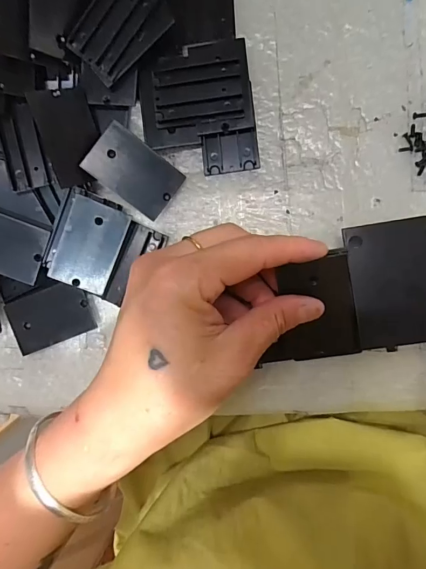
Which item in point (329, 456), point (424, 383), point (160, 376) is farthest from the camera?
point (329, 456)

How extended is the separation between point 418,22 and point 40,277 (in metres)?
0.282

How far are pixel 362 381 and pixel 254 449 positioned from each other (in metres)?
0.103

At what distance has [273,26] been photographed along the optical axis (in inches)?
9.67

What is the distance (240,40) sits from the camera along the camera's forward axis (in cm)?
24.0

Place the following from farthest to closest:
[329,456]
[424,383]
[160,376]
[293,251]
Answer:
[329,456]
[424,383]
[293,251]
[160,376]

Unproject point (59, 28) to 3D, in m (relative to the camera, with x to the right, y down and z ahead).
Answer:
(-0.092, -0.153, 0.232)

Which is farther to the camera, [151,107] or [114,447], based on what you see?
[151,107]

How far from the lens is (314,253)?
0.620ft

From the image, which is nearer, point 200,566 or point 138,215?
point 200,566

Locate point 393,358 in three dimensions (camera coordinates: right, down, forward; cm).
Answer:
(11.1, 4.6, 24.0)

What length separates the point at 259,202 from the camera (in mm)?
248

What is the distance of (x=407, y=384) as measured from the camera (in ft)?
0.783

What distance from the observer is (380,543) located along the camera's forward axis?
17.0cm

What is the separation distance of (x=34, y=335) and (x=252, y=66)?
0.741ft

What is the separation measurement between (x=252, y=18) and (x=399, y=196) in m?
0.146

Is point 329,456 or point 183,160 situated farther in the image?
point 329,456

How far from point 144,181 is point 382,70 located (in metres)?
0.163

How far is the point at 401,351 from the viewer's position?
0.785 ft

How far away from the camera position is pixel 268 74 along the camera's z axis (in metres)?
0.246

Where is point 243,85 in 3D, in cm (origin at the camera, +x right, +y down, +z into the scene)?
(1.9, -12.2, 23.7)

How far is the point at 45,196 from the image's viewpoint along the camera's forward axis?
24.7cm

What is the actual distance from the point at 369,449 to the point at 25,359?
0.246 metres
